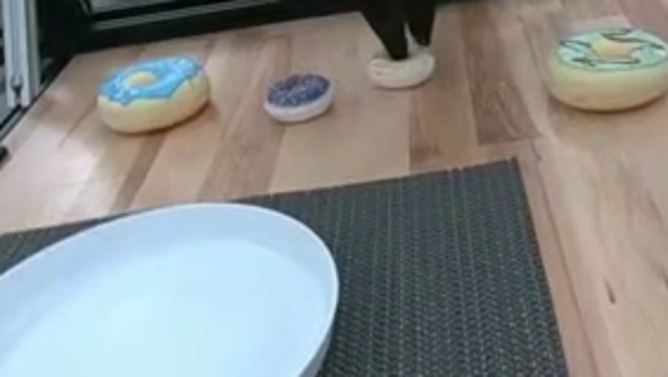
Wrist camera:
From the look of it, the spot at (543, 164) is 44.2 cm from the camera.
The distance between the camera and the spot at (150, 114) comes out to 57.9 cm.
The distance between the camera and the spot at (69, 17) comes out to 75.8 cm.
